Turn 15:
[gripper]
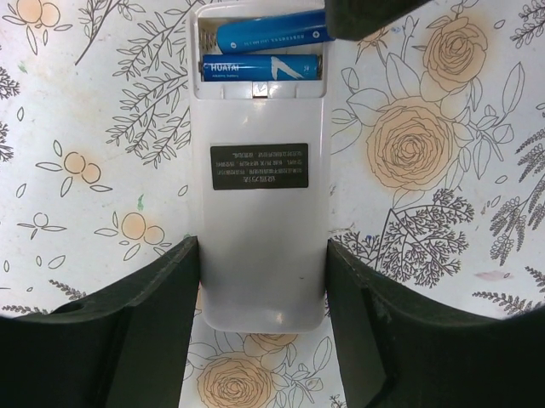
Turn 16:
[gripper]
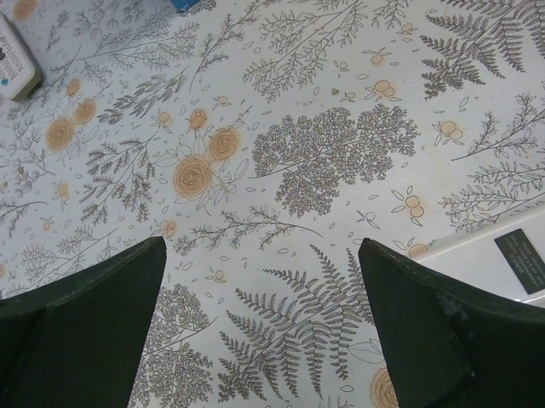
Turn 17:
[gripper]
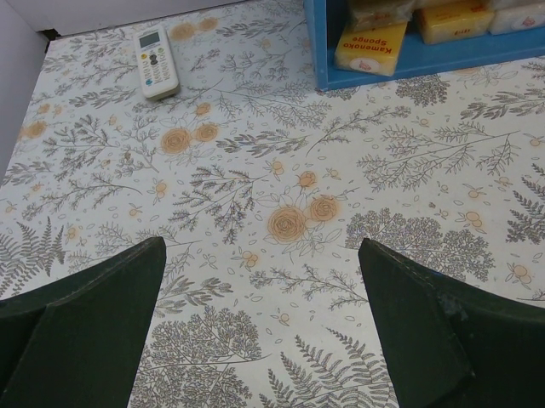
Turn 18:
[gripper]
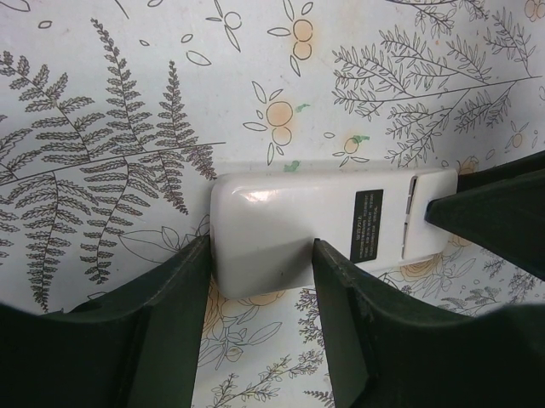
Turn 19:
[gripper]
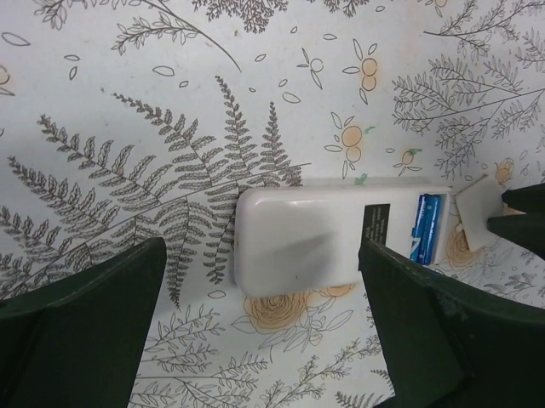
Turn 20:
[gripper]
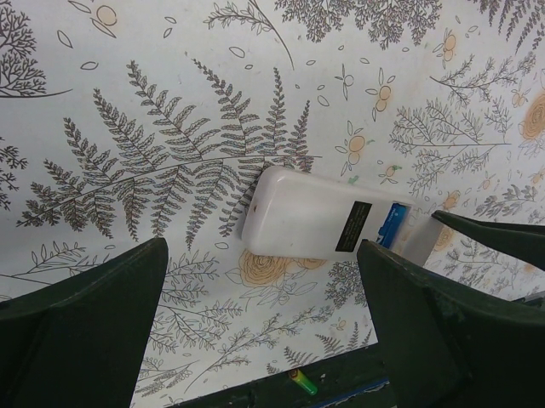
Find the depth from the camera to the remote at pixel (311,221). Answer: 20.5 centimeters
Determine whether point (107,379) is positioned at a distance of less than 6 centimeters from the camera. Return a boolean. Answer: false
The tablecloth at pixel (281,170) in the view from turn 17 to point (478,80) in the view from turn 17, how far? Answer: 24.8 centimeters
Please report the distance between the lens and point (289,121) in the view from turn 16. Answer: 28.4 centimeters
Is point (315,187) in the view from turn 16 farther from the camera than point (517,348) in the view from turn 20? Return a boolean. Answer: true
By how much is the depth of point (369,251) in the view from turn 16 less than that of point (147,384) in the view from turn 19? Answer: 3.0 centimeters
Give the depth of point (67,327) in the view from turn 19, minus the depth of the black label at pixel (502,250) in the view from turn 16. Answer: -12.8 centimeters
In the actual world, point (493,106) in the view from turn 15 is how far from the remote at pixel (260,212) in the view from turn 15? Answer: 11.2 centimeters
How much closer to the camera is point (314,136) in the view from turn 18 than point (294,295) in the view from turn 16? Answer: 10.0 centimeters
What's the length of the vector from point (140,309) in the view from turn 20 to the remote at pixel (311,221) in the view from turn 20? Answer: 11.6 centimeters
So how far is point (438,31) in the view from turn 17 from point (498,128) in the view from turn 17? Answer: 13.2 centimeters
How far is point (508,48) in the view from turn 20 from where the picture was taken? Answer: 25.1 centimeters
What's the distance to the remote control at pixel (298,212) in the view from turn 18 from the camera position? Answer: 14.4 centimeters
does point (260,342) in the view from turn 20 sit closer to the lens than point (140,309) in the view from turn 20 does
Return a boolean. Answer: false
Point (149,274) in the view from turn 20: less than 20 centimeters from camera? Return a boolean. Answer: true
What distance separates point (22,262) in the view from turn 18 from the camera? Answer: 12.5 centimeters
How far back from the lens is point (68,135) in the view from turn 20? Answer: 14.6 centimeters
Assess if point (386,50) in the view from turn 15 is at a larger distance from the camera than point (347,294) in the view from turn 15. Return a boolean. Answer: true
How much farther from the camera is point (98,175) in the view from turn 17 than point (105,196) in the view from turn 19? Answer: 27.5 centimeters
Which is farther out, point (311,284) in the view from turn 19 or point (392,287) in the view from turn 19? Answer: point (311,284) in the view from turn 19
